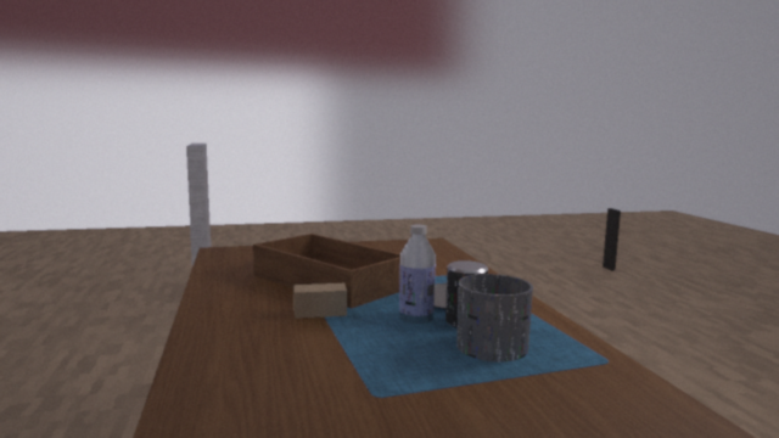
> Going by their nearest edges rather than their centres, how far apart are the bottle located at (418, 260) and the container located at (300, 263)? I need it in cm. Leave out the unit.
9.0
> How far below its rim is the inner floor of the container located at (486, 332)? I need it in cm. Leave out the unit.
10.5
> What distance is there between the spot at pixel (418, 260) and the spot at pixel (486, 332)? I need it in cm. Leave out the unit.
19.8
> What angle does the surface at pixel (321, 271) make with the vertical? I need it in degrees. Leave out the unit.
0
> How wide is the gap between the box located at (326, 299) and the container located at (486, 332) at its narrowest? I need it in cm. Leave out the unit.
22.7
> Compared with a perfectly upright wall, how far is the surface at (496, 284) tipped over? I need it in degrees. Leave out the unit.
0
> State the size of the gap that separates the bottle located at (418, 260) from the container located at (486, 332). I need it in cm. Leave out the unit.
8.6
